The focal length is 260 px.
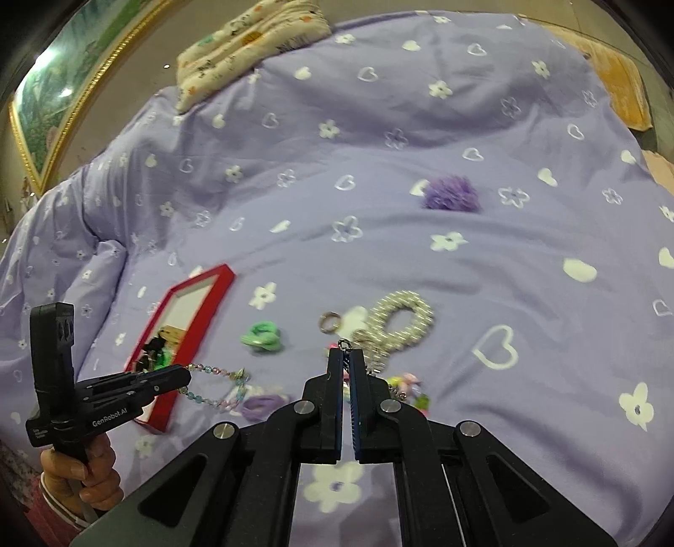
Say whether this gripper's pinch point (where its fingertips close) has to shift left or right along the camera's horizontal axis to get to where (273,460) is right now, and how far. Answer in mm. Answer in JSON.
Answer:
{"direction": "left", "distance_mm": 19}

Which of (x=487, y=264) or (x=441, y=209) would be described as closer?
(x=487, y=264)

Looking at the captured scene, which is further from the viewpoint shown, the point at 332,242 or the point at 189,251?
the point at 189,251

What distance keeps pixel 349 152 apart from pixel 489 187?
284 millimetres

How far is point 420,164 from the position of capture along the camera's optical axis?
1.319 feet

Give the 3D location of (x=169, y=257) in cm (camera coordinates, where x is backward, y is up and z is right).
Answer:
(-58.5, 8.4, -46.6)

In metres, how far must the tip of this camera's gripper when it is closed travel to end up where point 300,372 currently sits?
0.121

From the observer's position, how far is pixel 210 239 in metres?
0.536

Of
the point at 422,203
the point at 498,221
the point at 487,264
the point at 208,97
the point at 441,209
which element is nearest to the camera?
the point at 487,264

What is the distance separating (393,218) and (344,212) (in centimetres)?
9.0

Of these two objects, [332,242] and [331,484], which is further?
[332,242]

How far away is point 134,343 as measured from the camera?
1.390 ft

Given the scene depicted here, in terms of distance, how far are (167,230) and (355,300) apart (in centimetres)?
62.2

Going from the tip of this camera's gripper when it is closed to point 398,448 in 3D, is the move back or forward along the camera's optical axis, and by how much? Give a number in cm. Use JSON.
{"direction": "back", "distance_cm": 6.6}

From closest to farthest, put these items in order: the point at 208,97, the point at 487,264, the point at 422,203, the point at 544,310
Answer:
the point at 544,310 → the point at 487,264 → the point at 422,203 → the point at 208,97

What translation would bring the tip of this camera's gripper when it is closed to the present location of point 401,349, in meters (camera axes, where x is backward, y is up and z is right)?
(-0.080, -0.014, 0.048)

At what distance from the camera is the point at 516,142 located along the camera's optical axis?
33.8 cm

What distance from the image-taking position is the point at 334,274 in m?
0.310

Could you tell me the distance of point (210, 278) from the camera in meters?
0.432

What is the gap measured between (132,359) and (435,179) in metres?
0.636

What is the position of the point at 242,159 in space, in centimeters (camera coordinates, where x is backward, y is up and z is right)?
(-52.4, 30.4, -23.6)

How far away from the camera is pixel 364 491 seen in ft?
0.431

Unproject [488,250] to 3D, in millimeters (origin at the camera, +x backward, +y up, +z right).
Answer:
(-234, 39, 149)

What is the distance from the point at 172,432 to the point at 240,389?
0.382 feet

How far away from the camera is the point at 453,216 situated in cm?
28.5

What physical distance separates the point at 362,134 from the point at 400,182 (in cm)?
15.3

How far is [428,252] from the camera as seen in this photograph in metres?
0.271
